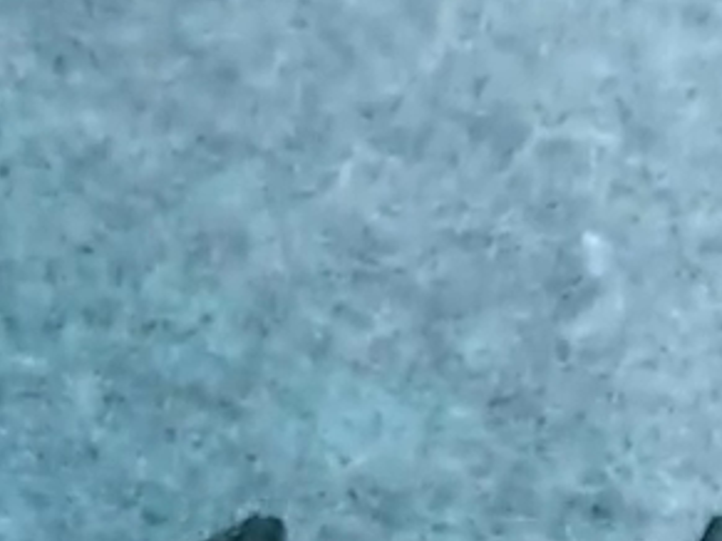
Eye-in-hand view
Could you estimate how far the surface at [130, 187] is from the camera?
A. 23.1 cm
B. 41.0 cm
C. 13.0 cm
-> C
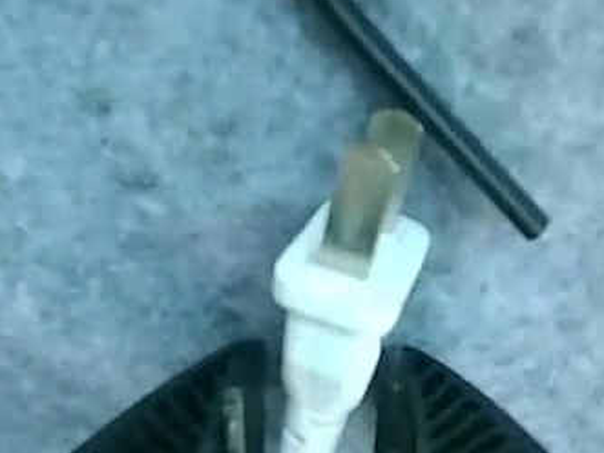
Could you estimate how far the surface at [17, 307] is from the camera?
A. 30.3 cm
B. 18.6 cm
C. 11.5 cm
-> C
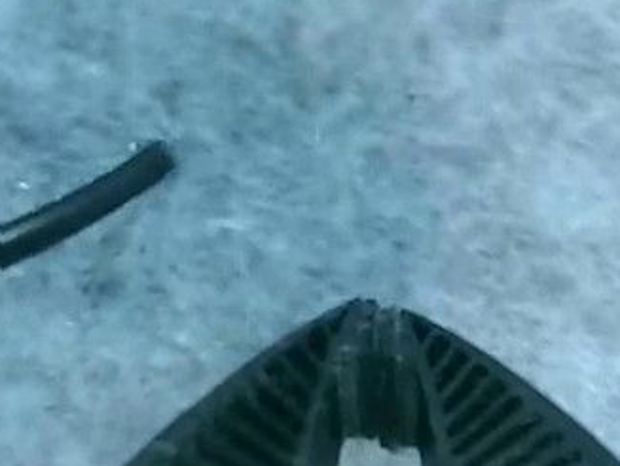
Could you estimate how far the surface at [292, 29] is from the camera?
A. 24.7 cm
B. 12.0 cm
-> B
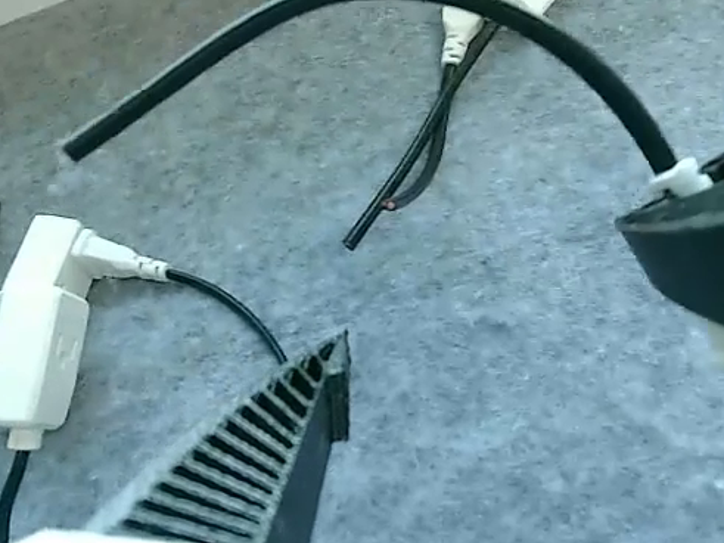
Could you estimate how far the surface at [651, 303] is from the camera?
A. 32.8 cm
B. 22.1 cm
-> B
